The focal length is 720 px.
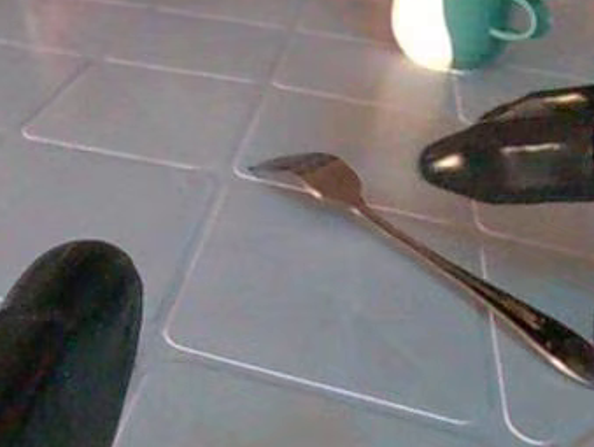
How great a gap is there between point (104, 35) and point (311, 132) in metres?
0.175

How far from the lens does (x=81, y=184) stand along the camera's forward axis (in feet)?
0.955

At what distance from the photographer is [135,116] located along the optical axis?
34.9 centimetres

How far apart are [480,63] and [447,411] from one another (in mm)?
282

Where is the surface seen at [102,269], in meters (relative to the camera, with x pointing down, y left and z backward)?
(0.006, 0.025, -0.092)

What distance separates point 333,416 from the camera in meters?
0.193

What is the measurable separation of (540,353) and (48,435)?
0.182 metres

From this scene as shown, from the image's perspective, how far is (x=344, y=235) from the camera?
26.9 centimetres

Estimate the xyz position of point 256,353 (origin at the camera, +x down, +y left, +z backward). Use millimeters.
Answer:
(39, 12, -212)

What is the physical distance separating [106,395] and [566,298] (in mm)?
196

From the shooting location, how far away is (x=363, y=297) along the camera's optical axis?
0.782ft

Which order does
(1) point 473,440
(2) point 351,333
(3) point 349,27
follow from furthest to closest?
(3) point 349,27 → (2) point 351,333 → (1) point 473,440

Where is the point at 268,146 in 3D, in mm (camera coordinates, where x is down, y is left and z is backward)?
(-35, 13, -329)

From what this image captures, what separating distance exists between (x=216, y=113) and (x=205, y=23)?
0.142 metres

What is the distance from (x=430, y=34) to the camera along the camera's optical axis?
16.54 inches

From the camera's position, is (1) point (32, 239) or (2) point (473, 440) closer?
(2) point (473, 440)

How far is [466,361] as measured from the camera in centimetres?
21.5

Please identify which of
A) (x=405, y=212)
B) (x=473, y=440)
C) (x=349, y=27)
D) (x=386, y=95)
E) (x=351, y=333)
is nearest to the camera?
(x=473, y=440)

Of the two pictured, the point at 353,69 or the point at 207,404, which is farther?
the point at 353,69

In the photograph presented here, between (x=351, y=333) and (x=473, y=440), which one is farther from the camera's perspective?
(x=351, y=333)

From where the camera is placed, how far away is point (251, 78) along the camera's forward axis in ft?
1.309

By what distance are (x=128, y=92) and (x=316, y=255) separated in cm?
16.8

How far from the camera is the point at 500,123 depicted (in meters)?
0.244
